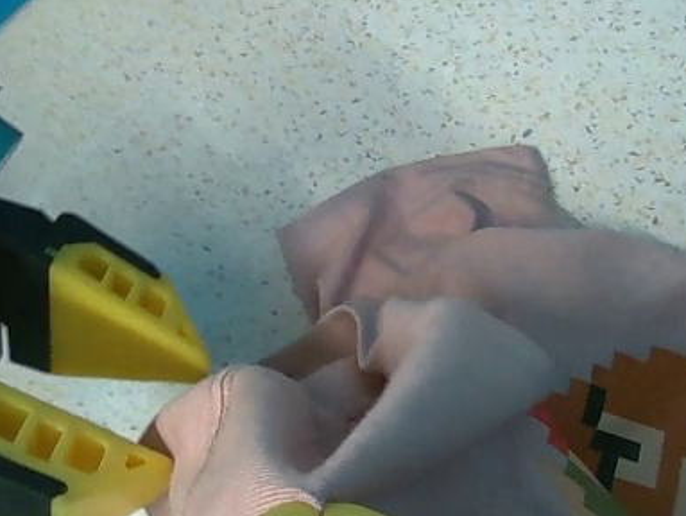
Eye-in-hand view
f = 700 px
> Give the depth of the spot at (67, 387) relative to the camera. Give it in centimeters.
About 36.5 cm.
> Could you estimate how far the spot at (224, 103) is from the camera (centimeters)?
About 41.2 cm.
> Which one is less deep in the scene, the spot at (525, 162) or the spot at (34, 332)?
The spot at (34, 332).
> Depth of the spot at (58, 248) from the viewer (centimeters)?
About 22.4 cm.
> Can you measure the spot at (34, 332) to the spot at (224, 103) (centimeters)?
About 21.2 cm.
